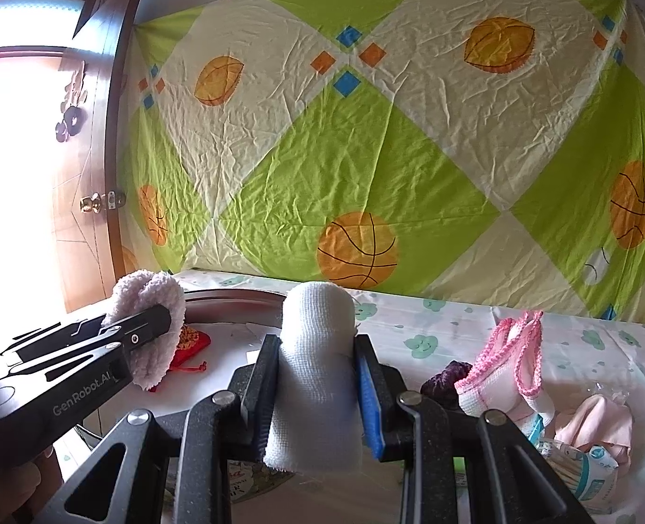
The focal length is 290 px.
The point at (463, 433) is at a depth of 6.1 cm.
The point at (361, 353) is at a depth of 10.2 cm.
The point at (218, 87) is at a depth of 51.5 cm.
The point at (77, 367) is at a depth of 7.4 cm.
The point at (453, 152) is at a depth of 39.1 cm.
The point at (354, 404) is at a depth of 9.4 cm.
